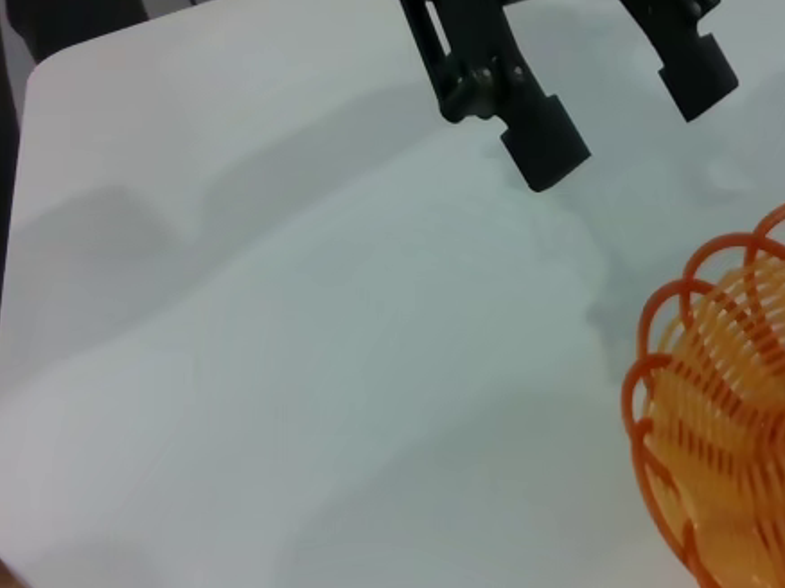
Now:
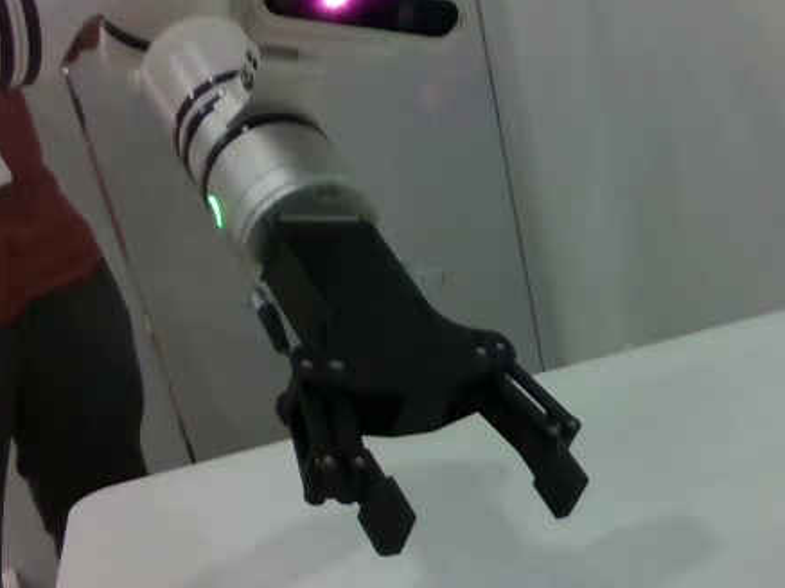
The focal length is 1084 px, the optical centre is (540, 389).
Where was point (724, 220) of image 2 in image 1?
out of view
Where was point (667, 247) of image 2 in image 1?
out of view
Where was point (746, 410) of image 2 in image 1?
out of view
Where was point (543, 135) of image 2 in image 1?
out of view
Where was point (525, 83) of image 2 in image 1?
out of view
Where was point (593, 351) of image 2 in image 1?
out of view
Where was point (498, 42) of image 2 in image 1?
out of view
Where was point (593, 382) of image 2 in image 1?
out of view
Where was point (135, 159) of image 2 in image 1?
out of view
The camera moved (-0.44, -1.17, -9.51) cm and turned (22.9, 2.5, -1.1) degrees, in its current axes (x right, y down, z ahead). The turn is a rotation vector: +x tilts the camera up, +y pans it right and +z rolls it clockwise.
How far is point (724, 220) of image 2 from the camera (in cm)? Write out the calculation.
In image 1: out of view, so can't triangulate
Depth by eye ~ 121.8 cm
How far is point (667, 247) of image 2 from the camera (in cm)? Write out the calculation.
In image 1: out of view, so can't triangulate
Depth by eye ~ 138.7 cm
